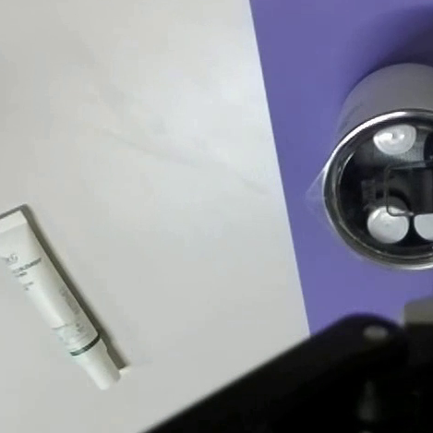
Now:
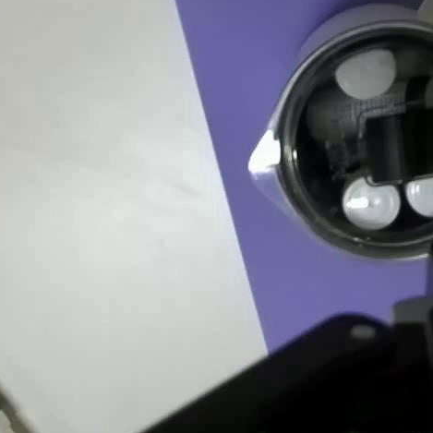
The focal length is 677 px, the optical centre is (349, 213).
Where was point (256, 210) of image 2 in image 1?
[305, 207]
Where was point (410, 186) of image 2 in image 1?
[417, 217]
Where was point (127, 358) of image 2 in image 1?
[198, 308]
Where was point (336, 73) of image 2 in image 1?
[374, 137]
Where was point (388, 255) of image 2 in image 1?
[400, 264]
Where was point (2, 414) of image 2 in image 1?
[101, 342]
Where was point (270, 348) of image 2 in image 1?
[307, 311]
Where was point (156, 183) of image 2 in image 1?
[231, 181]
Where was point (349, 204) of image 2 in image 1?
[372, 225]
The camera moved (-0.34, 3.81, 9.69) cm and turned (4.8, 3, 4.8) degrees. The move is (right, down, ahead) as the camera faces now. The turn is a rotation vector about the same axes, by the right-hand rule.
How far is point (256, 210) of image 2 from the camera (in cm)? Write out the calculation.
In image 1: (305, 207)
Lens distortion: small
Without the rotation = (305, 207) rotated by (-4.8, -3, -4.8) degrees = (271, 269)
Disparity in y = 269 - 210 = 59 px
Pixels from centre = 269 - 213 = 56 px
Depth = (focal length * move down - pixels from centre * move ahead) / disparity = (677 * 3.81 - 56 * 9.69) / 59 = (2579.37 - 542.64) / 59 = 2036.73 / 59 = 34.5 cm
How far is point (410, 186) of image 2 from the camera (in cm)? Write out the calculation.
In image 1: (417, 217)
Lens distortion: small
Without the rotation = (417, 217) rotated by (-4.8, -3, -4.8) degrees = (384, 269)
Disparity in y = 269 - 186 = 83 px
Pixels from centre = 269 - 213 = 56 px
Depth = (focal length * move down - pixels from centre * move ahead) / disparity = (677 * 3.81 - 56 * 9.69) / 83 = (2579.37 - 542.64) / 83 = 2036.73 / 83 = 24.5 cm
